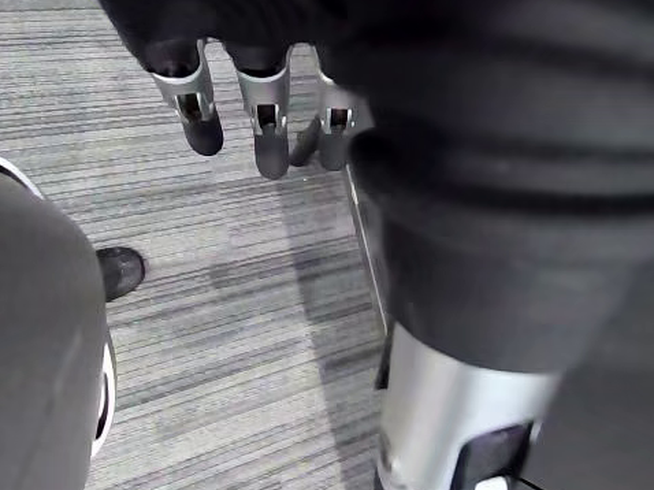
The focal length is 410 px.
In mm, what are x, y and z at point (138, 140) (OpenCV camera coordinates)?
(-255, -142, 550)

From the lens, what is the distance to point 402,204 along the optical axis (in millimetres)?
60

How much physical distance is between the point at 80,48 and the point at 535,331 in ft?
2.128

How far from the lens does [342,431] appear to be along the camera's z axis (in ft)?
2.108

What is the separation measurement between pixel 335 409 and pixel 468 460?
60.3 centimetres

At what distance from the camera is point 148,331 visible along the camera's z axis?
1.789 feet

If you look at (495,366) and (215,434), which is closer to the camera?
(495,366)

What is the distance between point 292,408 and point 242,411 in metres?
0.072

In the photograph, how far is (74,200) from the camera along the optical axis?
51.9 cm

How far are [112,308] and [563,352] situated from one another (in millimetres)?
564

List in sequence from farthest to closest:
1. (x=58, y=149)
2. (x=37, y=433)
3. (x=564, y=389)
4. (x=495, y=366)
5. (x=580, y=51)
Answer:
(x=58, y=149) > (x=564, y=389) > (x=37, y=433) > (x=495, y=366) > (x=580, y=51)

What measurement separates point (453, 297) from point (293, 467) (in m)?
0.636

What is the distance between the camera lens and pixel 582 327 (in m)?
0.061

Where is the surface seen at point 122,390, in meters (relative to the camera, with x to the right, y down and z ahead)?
(-0.263, 0.187, 0.534)

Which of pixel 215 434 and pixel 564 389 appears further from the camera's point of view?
pixel 215 434

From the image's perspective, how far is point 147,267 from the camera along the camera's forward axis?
0.547 metres

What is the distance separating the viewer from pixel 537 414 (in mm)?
72

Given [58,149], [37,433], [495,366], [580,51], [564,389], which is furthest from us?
[58,149]

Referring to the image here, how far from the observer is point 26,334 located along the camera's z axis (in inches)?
4.98

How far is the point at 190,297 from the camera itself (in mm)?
567

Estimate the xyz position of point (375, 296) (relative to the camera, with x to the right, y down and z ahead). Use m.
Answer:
(0.079, 0.083, 0.676)

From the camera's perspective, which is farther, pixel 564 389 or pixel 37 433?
pixel 564 389

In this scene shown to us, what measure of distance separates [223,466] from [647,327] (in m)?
0.551
